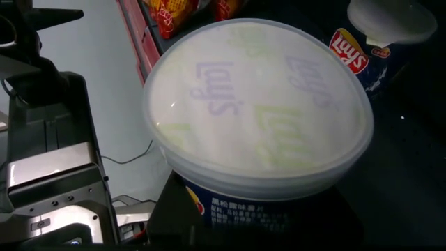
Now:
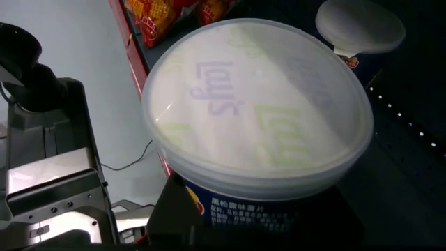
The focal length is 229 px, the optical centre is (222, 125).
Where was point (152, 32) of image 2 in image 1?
[169, 24]
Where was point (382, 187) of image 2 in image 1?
[395, 178]
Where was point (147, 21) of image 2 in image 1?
[164, 13]
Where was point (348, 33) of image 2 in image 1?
[380, 24]
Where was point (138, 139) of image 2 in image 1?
[142, 133]
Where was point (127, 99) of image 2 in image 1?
[132, 93]
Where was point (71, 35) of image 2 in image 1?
[75, 28]
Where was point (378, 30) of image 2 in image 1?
[410, 21]
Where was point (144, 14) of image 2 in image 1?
[162, 6]
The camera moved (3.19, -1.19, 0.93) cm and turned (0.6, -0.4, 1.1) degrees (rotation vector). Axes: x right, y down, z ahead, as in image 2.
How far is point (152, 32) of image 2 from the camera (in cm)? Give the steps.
In image 1: (169, 24)
Lens distortion: small
Corrected for the turn = (169, 24) rotated by (-0.6, 0.4, -1.1) degrees = (169, 28)
Disparity in x = 169 − 152 = 17 px
Pixels from centre = 169 − 222 = -53 px
Depth = (focal length × move right − pixels from centre × move ahead) / disparity = (229 × 3.19 − (-53) × 0.93) / 17 = (730.51 − (-49.29)) / 17 = 779.8 / 17 = 45.9 cm
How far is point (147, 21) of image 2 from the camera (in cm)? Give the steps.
In image 1: (164, 13)
Lens distortion: small
Corrected for the turn = (164, 13) rotated by (-0.6, 0.4, -1.1) degrees = (164, 17)
Disparity in x = 164 − 147 = 17 px
Pixels from centre = 164 − 222 = -58 px
Depth = (focal length × move right − pixels from centre × move ahead) / disparity = (229 × 3.19 − (-58) × 0.93) / 17 = (730.51 − (-53.94)) / 17 = 784.45 / 17 = 46.1 cm
